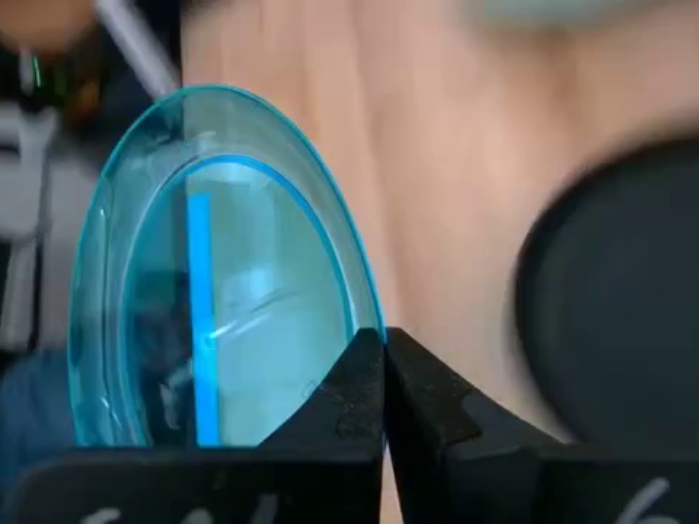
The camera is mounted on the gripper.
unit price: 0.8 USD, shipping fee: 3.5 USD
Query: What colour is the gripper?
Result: Black
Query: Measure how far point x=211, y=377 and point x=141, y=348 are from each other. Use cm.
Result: 3.2 centimeters
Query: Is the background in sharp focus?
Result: No, the background is quite blurry.
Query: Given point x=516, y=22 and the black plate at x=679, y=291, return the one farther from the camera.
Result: Point x=516, y=22
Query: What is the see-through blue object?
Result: A plate or shallow dish
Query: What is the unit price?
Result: The unit price is 0.8 USD.
